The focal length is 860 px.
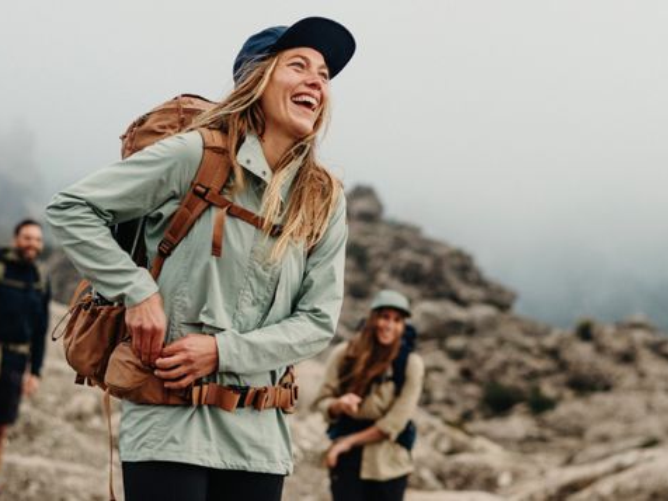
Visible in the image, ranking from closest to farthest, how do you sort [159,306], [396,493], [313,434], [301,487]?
[159,306] → [396,493] → [301,487] → [313,434]

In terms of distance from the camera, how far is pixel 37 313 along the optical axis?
984 cm

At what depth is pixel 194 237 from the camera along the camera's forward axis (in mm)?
3090

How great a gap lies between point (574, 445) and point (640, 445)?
16390 mm

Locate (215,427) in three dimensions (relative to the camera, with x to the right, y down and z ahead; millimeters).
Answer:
(-421, 628, 3035)

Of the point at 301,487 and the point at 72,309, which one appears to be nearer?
the point at 72,309

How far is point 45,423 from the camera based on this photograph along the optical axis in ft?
45.6

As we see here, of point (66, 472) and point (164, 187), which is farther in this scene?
point (66, 472)

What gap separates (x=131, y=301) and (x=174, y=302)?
184mm

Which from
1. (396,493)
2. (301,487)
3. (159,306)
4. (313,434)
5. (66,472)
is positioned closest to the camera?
(159,306)

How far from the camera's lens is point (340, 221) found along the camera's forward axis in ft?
11.5

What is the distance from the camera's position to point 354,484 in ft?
23.5

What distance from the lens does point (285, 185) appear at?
333 cm

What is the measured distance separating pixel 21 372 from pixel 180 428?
7.55 meters

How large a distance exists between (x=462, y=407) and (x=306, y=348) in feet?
238

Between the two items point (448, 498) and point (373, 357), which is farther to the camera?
point (448, 498)

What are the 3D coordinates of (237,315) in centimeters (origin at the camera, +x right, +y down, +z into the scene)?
(-35, 24, 315)

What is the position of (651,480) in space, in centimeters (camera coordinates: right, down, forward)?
(433, 315, 1209)

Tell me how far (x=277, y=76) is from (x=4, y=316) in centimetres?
732

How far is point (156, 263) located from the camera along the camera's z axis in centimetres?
315

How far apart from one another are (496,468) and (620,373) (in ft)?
214

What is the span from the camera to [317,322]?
3316 millimetres

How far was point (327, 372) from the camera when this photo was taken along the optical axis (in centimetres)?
751
